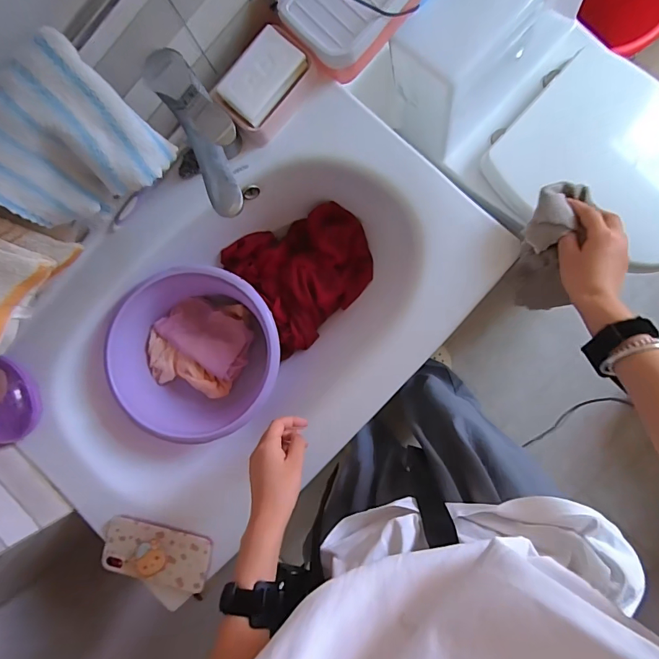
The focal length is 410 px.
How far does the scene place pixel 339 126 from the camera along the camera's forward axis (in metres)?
0.56

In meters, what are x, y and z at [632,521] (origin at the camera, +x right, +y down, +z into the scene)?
(0.835, 0.528, 1.129)

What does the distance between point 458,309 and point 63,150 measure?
0.46 meters

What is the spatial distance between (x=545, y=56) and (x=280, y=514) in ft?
3.52

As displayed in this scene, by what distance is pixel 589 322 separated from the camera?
1.429 ft

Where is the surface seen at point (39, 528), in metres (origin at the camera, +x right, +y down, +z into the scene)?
(-0.384, 0.262, 0.542)

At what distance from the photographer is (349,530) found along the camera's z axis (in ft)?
1.45

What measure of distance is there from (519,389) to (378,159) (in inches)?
37.37

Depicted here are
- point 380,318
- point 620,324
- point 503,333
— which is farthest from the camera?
point 503,333

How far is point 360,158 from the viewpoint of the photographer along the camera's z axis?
57.7 centimetres

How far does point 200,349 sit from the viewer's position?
2.156 ft

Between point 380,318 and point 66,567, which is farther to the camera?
point 66,567

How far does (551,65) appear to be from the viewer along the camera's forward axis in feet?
2.98

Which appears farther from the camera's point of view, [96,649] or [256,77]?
[96,649]

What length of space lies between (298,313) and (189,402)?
0.23 m

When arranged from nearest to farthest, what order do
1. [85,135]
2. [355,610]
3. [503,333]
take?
1. [355,610]
2. [85,135]
3. [503,333]

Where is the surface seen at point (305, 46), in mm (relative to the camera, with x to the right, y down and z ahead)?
(-30, -356, 516)

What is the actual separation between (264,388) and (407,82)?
651mm

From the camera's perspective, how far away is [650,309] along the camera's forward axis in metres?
1.31

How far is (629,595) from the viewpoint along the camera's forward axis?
362mm

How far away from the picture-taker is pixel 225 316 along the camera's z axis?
0.66 metres

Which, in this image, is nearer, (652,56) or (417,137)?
(417,137)

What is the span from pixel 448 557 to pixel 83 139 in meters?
0.46
